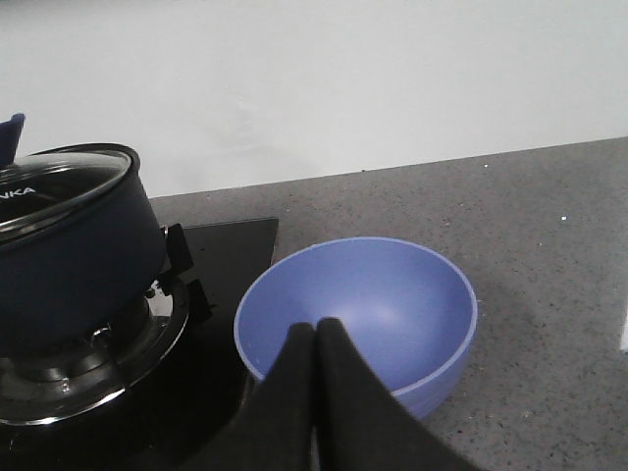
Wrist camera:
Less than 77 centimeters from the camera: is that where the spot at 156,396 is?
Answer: yes
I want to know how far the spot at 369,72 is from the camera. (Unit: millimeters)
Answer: 572 millimeters
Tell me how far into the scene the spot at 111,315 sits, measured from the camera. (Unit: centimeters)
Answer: 33.1 centimeters
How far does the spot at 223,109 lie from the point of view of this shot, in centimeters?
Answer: 59.0 centimeters
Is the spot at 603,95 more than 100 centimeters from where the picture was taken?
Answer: no
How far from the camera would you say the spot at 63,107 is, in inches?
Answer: 23.1 inches
